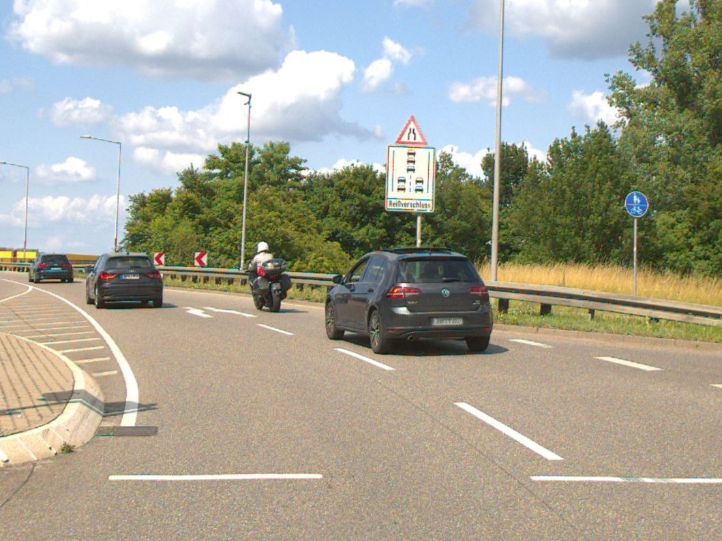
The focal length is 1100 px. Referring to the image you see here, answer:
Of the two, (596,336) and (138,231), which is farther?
(138,231)

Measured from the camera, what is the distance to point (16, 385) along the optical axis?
36.1ft

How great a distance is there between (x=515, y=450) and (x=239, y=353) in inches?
319

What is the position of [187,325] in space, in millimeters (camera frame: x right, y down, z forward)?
(-3497, 1054, 22103)

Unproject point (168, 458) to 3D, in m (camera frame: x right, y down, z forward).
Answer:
(-1.43, 1.33, 8.18)

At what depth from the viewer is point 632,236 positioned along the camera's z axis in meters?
69.1

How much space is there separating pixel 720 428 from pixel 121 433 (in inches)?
203

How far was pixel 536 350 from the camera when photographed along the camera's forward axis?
16.4 m

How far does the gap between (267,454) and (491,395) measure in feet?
12.8

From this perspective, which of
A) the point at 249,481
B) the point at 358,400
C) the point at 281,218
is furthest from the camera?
the point at 281,218

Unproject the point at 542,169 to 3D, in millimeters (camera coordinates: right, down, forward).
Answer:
(12211, -6457, 74245)

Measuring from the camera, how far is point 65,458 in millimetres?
8052

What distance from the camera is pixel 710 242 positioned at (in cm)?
7295

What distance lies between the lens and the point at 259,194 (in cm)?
6071

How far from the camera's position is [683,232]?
7357 centimetres

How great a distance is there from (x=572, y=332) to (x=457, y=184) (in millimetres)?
59270

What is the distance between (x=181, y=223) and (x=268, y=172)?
13333 millimetres

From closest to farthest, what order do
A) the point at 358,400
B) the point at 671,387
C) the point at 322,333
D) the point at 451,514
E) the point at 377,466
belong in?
the point at 451,514 → the point at 377,466 → the point at 358,400 → the point at 671,387 → the point at 322,333

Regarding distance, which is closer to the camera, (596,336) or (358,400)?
(358,400)

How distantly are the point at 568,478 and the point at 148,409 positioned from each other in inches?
184

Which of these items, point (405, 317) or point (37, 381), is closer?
point (37, 381)

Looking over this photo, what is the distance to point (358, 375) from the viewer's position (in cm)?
1344

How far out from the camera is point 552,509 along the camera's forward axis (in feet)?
21.8
